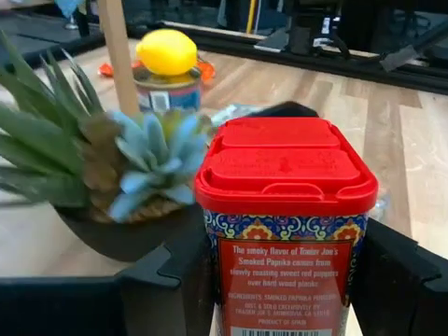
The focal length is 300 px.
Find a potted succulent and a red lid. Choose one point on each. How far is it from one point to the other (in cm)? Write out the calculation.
Potted succulent: at (106, 163), depth ≈ 14.2 cm
Red lid: at (283, 168), depth ≈ 7.5 cm
Offset across the image ≈ 7.5 cm
Depth offset = 14.2 − 7.5 = 6.7 cm
Straight-line distance = √(offset across the image² + depth offset²) = √(7.5² + 6.7²) = 10.1 cm
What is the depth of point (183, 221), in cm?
17.5
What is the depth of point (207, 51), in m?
0.61
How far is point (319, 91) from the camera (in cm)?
47.8
